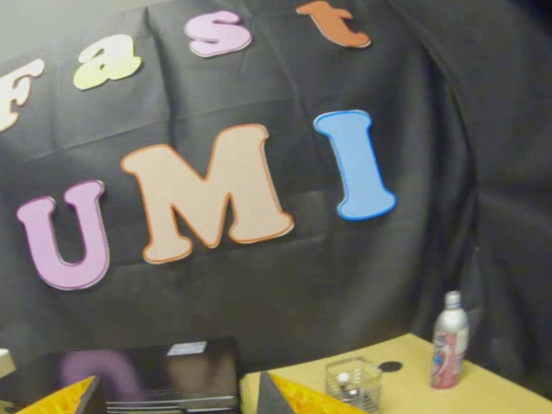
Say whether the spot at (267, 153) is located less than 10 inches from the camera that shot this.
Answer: nope
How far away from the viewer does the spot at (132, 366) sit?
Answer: 31.7 centimeters
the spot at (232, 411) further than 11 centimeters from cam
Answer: yep
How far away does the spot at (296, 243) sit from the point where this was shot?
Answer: 73.2 centimeters
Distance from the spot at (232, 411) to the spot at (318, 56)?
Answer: 94.6 centimeters
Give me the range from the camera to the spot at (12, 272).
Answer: 64.6 centimeters
